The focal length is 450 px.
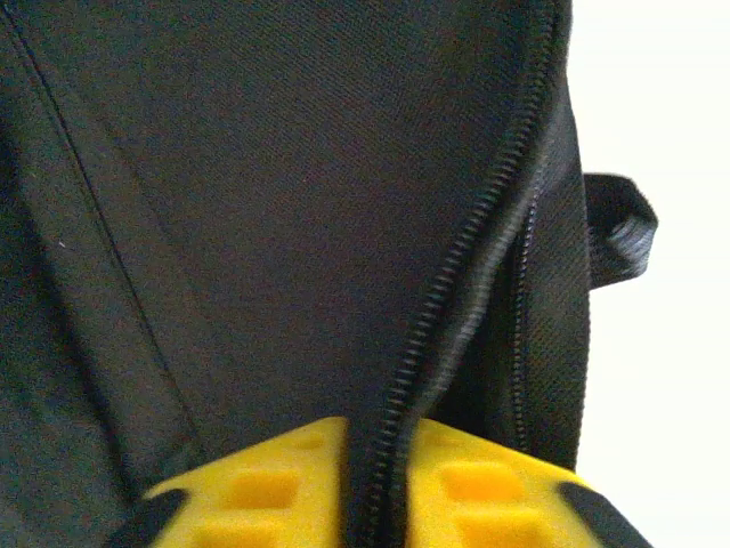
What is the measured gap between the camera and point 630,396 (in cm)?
18.9

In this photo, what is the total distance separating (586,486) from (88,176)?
0.16 m

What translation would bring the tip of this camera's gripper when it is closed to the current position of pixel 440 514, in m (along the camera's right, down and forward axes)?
(0.008, -0.004, -0.036)

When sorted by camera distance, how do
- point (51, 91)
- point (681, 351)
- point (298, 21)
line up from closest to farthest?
1. point (298, 21)
2. point (51, 91)
3. point (681, 351)

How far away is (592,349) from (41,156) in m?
0.22

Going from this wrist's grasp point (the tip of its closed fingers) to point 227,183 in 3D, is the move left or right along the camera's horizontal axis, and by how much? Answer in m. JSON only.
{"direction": "left", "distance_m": 0.044}

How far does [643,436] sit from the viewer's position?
193mm

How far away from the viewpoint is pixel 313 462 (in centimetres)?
7.1

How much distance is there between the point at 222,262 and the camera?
0.476 feet

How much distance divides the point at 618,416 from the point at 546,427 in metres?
0.13

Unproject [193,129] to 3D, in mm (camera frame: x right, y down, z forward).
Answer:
(-53, -44, 136)

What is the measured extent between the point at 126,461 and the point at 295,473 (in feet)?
0.40

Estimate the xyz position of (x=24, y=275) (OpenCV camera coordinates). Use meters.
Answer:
(-0.119, 0.001, 0.155)

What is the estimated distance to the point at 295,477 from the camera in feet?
0.23

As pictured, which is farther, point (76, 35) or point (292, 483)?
point (76, 35)

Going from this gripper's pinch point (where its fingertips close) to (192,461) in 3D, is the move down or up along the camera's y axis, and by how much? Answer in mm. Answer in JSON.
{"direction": "down", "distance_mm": 34}

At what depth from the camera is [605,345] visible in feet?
0.61

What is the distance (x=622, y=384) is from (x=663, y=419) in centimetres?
2.4

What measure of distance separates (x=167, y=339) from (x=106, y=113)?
0.253 ft

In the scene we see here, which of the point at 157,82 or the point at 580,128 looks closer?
the point at 157,82

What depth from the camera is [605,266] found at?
0.16 meters

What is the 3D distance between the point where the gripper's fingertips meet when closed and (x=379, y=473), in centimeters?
2.3

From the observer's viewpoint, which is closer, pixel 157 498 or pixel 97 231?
pixel 157 498

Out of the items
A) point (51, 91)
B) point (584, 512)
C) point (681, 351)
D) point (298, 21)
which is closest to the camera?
point (584, 512)

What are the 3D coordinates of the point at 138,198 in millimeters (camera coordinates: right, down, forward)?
(-75, -25, 148)

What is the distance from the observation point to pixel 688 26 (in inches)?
6.01

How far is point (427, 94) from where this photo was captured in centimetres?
11.1
